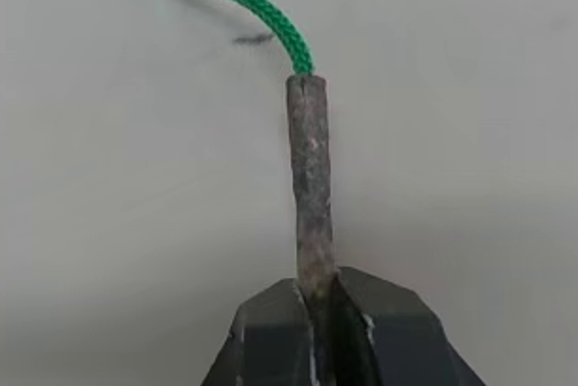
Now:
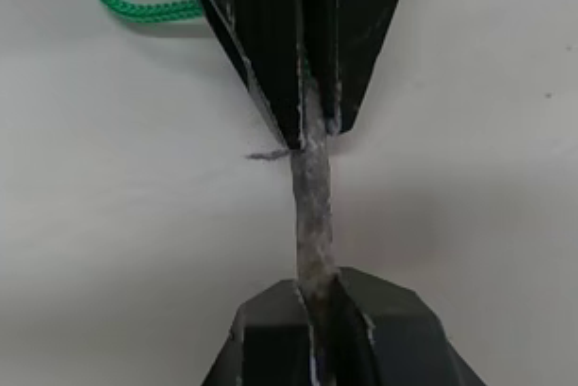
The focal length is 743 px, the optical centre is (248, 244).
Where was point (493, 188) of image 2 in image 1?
[474, 64]
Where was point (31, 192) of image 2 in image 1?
[26, 81]
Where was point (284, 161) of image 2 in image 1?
[270, 44]
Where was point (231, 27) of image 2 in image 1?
moved
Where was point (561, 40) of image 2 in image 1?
out of view
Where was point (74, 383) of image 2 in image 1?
[70, 262]
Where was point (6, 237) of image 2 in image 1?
[2, 124]
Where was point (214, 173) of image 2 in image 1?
[203, 57]
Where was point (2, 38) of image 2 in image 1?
out of view
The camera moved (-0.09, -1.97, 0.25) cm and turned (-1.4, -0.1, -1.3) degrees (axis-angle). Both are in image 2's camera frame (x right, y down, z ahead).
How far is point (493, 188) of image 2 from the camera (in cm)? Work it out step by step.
Match in image 1: (474, 64)
Lens distortion: small
With the camera's turn undone = (474, 64) rotated by (1.4, 0.1, 1.3) degrees = (481, 50)
Parallax in y = 50 − 188 = -138 px
Pixels from centre = 50 − 244 = -194 px
Depth = (focal length × move down − pixels from centre × move ahead) ÷ parallax = (743 × (-1.97) − (-194) × 0.25) ÷ (-138) = (-1463.71 − (-48.5)) ÷ (-138) = -1415.21 ÷ (-138) = 10.3 cm
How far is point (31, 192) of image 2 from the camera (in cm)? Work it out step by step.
Match in image 1: (26, 81)
Lens distortion: small
With the camera's turn undone = (26, 81) rotated by (1.4, 0.1, 1.3) degrees = (30, 57)
Parallax in y = 57 − 192 = -135 px
Pixels from centre = 57 − 244 = -187 px
Depth = (focal length × move down − pixels from centre × move ahead) ÷ parallax = (743 × (-1.97) − (-187) × 0.25) ÷ (-135) = (-1463.71 − (-46.75)) ÷ (-135) = -1416.96 ÷ (-135) = 10.5 cm
